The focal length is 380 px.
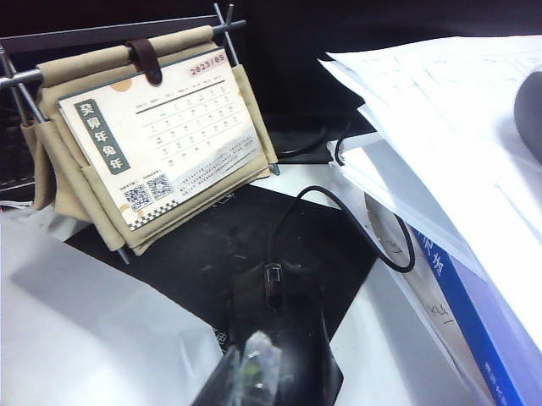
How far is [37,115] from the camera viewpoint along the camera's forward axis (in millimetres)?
281

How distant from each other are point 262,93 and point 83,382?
14.07 inches

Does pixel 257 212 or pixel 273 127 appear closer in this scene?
pixel 257 212

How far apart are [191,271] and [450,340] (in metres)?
0.192

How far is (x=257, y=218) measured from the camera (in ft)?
1.194

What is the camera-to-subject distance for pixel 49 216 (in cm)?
37.9

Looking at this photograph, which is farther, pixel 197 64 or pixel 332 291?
pixel 197 64

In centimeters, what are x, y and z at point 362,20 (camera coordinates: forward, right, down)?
(41.4, 9.2, -19.4)

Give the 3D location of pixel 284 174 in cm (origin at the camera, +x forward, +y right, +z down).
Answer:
(43.1, 1.0, -3.0)

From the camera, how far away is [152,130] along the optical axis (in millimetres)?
334

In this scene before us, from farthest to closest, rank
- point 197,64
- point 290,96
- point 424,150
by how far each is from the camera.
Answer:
point 290,96 > point 197,64 > point 424,150

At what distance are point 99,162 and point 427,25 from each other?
35.4 centimetres

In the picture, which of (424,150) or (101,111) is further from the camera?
(101,111)

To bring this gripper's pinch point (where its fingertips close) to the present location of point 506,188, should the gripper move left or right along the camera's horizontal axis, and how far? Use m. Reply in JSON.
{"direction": "right", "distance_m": 0.122}

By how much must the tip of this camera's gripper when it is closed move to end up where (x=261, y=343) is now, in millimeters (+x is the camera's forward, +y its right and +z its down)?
(118, 1, 42)

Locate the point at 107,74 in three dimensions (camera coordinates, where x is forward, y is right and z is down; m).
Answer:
(0.313, -0.136, -0.103)

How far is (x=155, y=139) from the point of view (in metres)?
0.336

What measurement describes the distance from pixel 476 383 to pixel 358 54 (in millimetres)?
272

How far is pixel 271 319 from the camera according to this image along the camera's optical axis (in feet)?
0.744

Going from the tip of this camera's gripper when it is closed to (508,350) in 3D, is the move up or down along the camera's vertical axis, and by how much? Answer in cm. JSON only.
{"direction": "down", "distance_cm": 3.1}

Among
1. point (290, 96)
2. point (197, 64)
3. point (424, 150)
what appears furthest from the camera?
point (290, 96)

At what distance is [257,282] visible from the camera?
9.95 inches

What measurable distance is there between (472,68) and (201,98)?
0.234 meters

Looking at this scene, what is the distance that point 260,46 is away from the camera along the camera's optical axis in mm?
439

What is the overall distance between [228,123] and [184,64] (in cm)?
6.8

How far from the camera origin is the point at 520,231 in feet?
0.557

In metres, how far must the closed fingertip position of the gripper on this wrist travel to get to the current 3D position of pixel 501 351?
0.143
